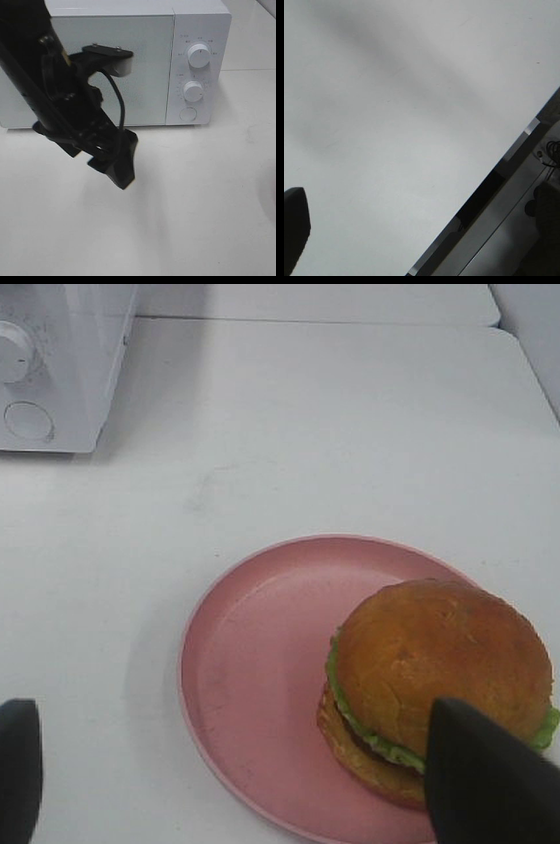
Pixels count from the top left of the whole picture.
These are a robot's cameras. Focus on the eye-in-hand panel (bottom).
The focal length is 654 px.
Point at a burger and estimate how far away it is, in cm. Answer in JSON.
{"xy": [434, 660], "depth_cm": 29.9}
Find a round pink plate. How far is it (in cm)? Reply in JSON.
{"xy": [249, 667], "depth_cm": 40.8}
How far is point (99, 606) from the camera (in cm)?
44.4
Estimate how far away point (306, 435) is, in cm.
56.8
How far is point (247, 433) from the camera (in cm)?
57.0
